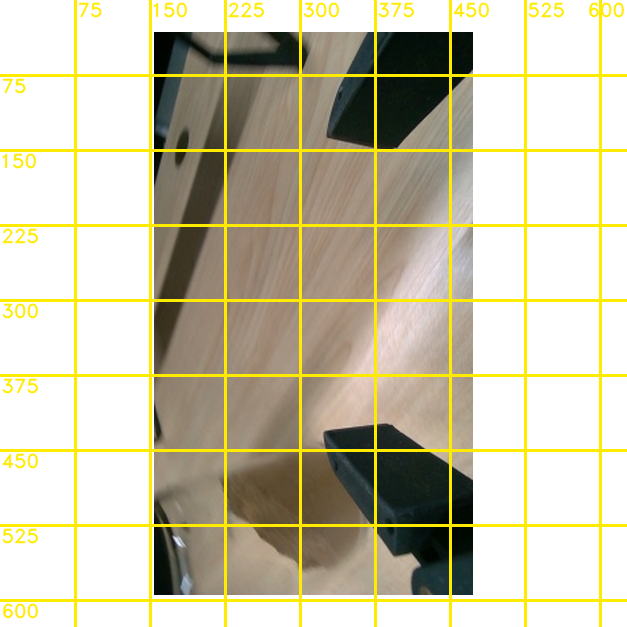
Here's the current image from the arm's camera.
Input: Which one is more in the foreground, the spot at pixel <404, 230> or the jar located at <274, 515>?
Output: The spot at pixel <404, 230> and the jar located at <274, 515> differ in depth, and the closer of them is the jar located at <274, 515>.
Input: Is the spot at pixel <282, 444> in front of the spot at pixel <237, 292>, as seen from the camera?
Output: Yep.
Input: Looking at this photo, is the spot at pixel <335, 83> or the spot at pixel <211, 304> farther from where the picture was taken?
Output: Of the pair the spot at pixel <335, 83> and the spot at pixel <211, 304>, the one farther out is the spot at pixel <211, 304>.
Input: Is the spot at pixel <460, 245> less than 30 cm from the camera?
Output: Yep.
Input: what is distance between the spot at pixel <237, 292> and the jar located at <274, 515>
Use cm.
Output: A string stretched from the spot at pixel <237, 292> to the jar located at <274, 515> would measure 17.2 cm.
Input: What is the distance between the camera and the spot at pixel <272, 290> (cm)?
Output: Seen from the camera, the spot at pixel <272, 290> lies at a depth of 21.2 cm.
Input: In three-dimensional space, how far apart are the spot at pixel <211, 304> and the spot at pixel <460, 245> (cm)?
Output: In the real scene, the spot at pixel <211, 304> and the spot at pixel <460, 245> are separated by 22.9 cm, point to point.
